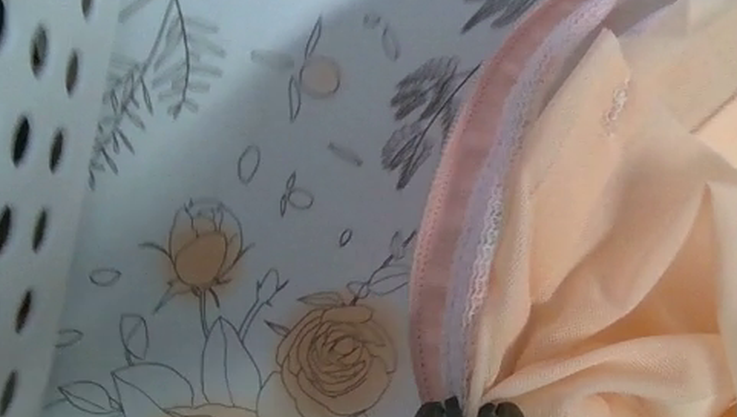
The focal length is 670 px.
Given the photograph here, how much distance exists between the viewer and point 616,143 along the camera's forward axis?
126 millimetres

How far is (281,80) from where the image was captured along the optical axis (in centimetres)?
15.7

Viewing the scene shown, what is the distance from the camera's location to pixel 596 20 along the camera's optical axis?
0.428 feet

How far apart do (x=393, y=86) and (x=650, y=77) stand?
0.06m

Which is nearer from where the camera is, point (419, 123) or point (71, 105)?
point (71, 105)

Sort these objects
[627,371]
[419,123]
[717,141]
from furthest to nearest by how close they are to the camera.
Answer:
1. [419,123]
2. [717,141]
3. [627,371]

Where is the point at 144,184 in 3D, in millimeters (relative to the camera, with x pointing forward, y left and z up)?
(155, 49, 5)

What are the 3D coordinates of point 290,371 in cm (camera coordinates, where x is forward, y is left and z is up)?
(15.5, 1.7, -3.7)

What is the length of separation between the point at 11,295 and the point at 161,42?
0.211 ft

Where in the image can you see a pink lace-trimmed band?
[477, 201]

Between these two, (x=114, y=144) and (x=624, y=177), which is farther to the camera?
(x=114, y=144)

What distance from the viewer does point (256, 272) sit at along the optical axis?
0.15 meters

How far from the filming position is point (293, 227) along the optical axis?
0.511ft

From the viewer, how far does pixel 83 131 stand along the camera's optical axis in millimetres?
142

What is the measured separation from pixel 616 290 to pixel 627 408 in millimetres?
25

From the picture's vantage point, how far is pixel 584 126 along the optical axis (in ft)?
0.40

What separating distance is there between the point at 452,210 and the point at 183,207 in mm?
73

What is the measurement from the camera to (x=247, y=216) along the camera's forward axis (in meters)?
0.16
